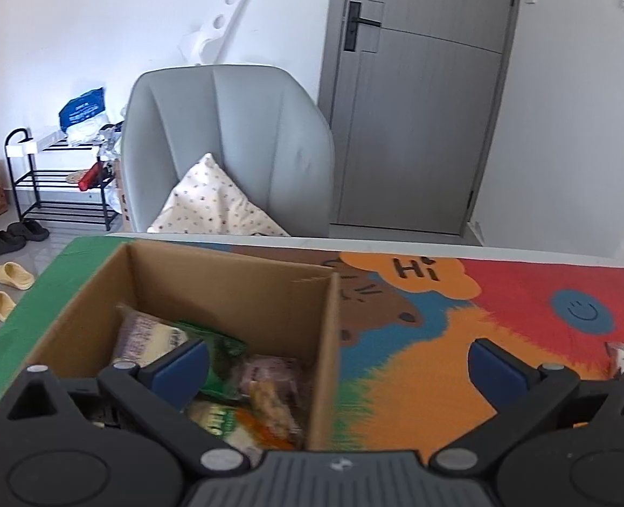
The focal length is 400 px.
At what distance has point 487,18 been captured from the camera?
4.914 feet

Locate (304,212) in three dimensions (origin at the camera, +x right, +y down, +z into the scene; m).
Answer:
(-0.017, -0.093, 0.911)

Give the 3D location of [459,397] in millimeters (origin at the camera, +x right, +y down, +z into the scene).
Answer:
(120, 119, 299)

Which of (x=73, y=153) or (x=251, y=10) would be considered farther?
(x=73, y=153)

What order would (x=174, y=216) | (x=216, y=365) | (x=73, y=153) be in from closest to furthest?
(x=216, y=365) → (x=174, y=216) → (x=73, y=153)

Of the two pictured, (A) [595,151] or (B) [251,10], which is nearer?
(A) [595,151]

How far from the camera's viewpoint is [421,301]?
0.408 meters

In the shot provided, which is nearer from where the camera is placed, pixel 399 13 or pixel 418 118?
pixel 399 13

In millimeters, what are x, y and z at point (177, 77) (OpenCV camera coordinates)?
(-287, -366, 752)

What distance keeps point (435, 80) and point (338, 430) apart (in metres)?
1.772

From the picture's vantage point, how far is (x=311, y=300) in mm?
268

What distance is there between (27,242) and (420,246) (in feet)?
6.475

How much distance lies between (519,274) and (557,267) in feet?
0.274

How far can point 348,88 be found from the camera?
1701 millimetres

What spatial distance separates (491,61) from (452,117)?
13.78 inches

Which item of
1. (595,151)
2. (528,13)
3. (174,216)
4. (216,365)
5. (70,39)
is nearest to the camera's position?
(216,365)

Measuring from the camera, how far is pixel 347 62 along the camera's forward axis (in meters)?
1.639

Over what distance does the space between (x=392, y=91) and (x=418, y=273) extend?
149.1 centimetres

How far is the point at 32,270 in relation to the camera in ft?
4.932

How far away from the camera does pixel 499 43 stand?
1.557 meters

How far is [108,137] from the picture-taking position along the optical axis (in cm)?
153.7

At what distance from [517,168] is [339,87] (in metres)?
0.869

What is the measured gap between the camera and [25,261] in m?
1.552
